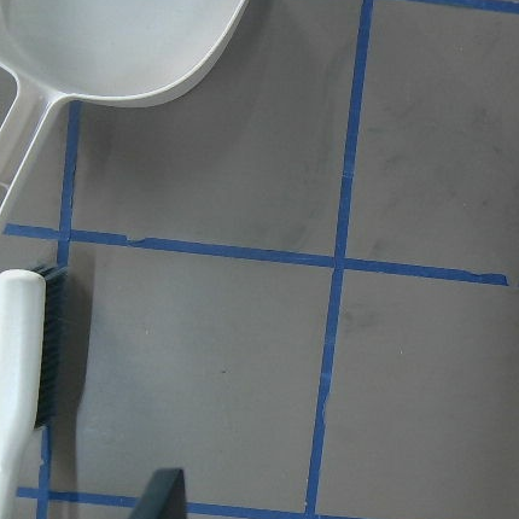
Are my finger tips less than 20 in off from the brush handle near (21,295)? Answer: Yes.
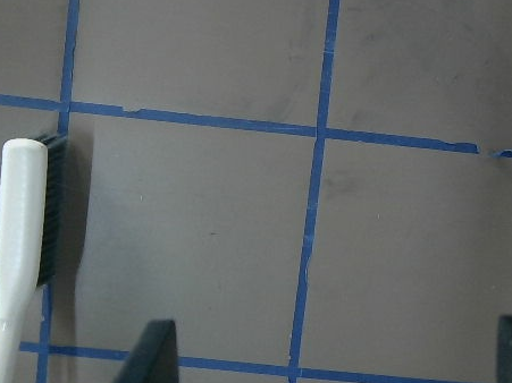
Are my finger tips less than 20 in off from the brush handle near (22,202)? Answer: Yes.
